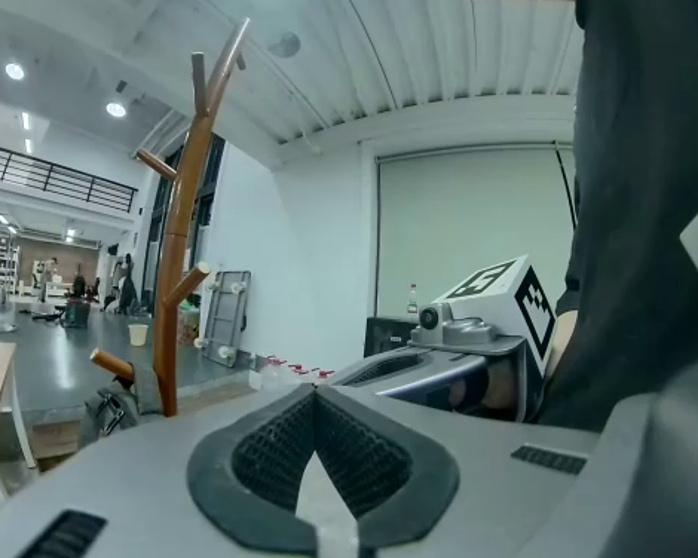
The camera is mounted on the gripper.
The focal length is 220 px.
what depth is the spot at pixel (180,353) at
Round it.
2.1 m
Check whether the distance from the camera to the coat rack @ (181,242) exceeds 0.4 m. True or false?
false
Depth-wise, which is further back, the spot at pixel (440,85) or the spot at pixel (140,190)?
the spot at pixel (140,190)
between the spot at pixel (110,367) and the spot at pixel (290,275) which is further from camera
the spot at pixel (290,275)
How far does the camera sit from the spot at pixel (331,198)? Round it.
2.1 m
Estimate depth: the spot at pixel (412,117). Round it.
1.8 m
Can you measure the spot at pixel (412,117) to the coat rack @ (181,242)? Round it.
2.2 m
